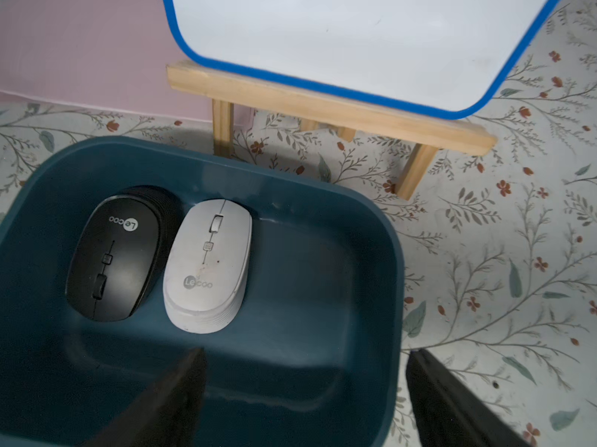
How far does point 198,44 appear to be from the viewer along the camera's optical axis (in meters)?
0.159

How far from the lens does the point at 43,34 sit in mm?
245

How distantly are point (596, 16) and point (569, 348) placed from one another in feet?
1.468

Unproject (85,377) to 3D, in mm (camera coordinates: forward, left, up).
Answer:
(185, 149, -101)

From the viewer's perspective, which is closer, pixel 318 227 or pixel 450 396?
pixel 450 396

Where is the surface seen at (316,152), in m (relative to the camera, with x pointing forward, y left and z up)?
(0.257, -0.019, 0.069)

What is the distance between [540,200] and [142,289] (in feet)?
1.284

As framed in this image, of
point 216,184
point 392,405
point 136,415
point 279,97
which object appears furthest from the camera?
point 216,184

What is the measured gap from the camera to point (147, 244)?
7.55 inches

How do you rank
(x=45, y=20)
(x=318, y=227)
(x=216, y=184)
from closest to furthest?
(x=216, y=184)
(x=318, y=227)
(x=45, y=20)

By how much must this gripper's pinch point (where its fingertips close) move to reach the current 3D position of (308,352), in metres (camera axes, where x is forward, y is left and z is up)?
(0.113, -0.004, -0.050)

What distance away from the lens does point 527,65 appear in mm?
308

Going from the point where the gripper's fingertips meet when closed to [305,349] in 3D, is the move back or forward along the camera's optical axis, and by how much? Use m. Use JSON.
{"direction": "forward", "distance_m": 0.113}

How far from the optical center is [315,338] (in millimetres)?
212

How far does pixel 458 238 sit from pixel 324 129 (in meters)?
0.172

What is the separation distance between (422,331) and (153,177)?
0.843 ft

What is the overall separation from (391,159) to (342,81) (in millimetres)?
121

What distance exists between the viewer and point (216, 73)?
165 mm

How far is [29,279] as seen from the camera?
0.537 ft

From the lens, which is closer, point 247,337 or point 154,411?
point 154,411

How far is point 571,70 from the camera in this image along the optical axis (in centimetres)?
31.2

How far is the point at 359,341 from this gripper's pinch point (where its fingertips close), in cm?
11.9

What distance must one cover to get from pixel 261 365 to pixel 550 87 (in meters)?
0.453

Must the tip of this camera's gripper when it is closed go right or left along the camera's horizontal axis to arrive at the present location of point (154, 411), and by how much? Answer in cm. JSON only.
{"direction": "left", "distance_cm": 4.2}

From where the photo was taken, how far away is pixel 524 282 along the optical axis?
0.780 ft

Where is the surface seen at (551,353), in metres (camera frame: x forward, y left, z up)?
(0.223, -0.233, -0.112)

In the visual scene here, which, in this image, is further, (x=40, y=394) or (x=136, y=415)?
(x=40, y=394)
